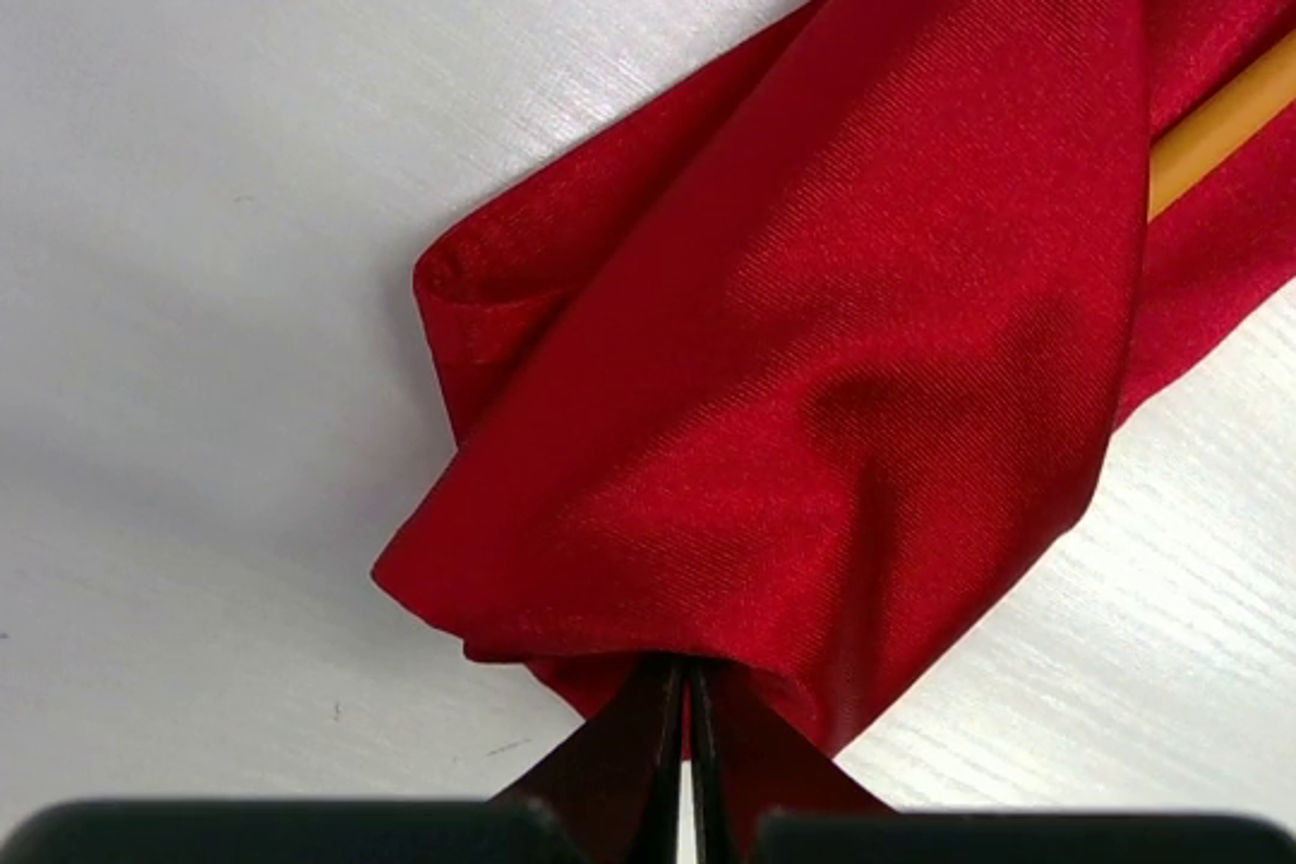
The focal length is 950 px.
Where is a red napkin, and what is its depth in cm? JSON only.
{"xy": [793, 356], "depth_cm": 12.0}
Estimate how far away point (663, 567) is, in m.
0.120
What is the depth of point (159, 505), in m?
0.134
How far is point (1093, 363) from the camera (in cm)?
13.6
